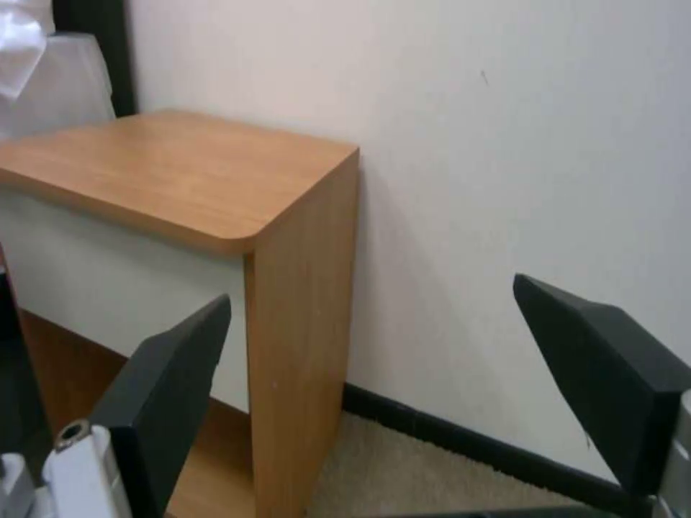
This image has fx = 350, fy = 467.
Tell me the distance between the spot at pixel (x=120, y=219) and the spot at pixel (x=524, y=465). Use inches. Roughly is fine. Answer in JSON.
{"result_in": 30}

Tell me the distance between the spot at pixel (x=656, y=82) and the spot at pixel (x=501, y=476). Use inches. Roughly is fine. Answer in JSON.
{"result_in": 22}

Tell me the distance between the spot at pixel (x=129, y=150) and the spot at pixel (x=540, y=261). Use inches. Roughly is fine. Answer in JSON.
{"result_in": 24}

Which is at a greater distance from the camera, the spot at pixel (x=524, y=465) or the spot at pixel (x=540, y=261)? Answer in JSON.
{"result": "spot at pixel (x=524, y=465)"}

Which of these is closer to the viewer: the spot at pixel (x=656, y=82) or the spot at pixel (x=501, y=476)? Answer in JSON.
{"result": "spot at pixel (x=656, y=82)"}

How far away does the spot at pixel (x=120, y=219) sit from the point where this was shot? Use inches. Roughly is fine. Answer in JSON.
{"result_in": 13}

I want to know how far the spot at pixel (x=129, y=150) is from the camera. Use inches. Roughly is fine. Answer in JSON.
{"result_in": 18}

